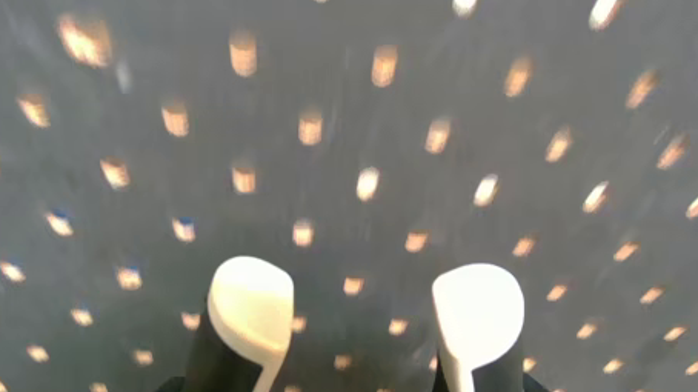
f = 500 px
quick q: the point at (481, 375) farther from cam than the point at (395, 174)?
No.
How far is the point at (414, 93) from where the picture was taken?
10.2 cm.
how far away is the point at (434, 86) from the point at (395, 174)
2.0 cm.
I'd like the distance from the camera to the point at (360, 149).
10.7 cm.
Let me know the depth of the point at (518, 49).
10.0 cm.
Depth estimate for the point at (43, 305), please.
11.8 cm.
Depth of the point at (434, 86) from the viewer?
10.2 cm.
